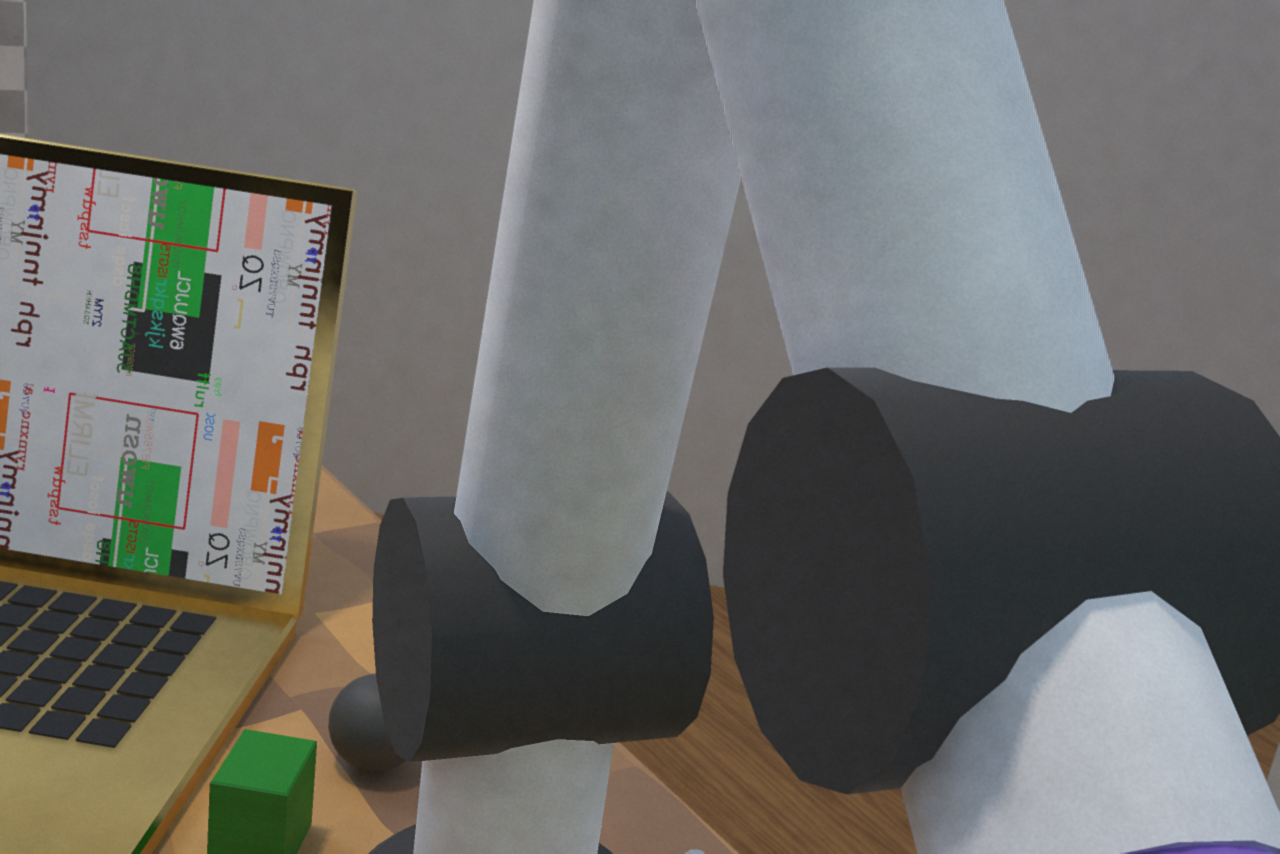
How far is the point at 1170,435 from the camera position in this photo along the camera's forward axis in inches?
10.64

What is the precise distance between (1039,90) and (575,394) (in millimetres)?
2251

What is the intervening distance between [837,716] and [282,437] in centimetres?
46.8

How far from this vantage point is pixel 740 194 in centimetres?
261.2

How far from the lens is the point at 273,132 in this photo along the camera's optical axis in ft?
9.03

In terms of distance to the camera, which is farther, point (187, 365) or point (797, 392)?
point (187, 365)

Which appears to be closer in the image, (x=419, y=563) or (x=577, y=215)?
(x=577, y=215)

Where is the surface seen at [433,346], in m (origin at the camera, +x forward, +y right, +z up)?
(2.826, -0.398, 0.155)

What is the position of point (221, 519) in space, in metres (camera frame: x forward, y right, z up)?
(0.692, -0.197, -0.044)

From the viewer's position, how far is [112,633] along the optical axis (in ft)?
2.16

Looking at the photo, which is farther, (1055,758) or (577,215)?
(577,215)

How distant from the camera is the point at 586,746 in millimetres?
445

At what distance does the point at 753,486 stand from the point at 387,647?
7.69 inches

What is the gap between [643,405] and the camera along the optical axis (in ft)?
1.28

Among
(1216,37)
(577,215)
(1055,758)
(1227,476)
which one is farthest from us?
(1216,37)

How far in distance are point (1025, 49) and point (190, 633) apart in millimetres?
2091

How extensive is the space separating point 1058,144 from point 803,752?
7.745 feet

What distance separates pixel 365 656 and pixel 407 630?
0.27 meters

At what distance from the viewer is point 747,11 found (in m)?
0.29

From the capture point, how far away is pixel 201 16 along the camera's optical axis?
8.890ft

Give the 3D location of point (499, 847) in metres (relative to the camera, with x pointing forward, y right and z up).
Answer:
(0.448, -0.043, -0.128)

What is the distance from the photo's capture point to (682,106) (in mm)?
346

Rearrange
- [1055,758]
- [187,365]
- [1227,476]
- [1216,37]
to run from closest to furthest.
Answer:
[1055,758], [1227,476], [187,365], [1216,37]
